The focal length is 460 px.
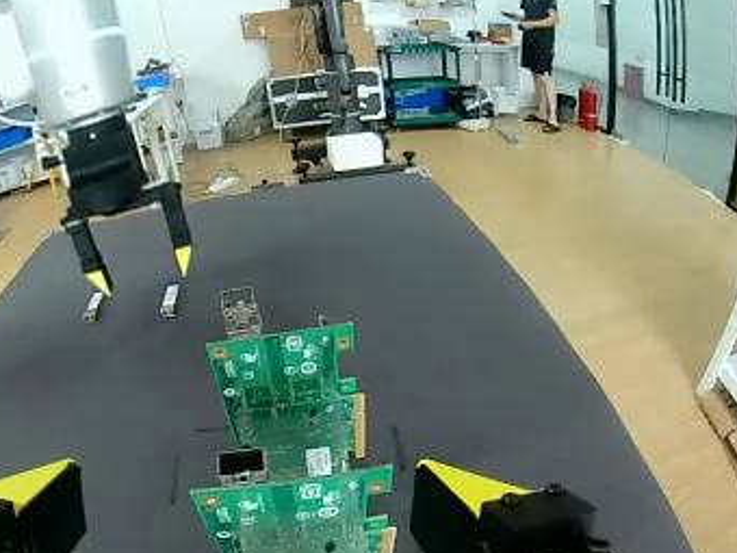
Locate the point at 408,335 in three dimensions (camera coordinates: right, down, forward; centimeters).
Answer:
(3.7, 5.2, 41.5)

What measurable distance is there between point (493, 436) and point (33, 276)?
64.2cm

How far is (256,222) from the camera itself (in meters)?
0.634

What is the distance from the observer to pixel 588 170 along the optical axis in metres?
2.854

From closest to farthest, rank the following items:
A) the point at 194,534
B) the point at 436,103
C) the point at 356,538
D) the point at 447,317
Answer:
the point at 356,538 < the point at 194,534 < the point at 447,317 < the point at 436,103

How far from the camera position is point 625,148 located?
11.034 ft

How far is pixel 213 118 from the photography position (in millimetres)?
3478

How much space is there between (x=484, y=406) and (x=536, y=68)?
4022 mm

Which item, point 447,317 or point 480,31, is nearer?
point 447,317

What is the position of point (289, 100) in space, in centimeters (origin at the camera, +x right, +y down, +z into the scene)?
(-48.0, -117.3, 285.9)

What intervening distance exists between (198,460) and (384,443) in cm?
13.7

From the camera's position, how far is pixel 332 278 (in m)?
0.499

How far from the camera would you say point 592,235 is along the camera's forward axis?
2101 mm

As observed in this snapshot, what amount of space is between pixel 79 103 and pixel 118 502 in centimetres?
33.3

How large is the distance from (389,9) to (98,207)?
393.9 cm

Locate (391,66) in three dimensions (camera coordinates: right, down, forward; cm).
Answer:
(27.2, -182.2, 370.8)

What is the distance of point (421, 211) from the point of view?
24.91 inches

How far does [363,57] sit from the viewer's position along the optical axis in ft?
10.273

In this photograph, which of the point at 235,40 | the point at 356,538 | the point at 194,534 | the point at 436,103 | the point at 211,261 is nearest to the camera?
the point at 356,538

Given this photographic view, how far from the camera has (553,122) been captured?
3.747 meters

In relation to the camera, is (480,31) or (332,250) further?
(480,31)

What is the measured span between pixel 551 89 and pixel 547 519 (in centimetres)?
433.5

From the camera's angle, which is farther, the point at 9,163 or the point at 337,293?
the point at 9,163
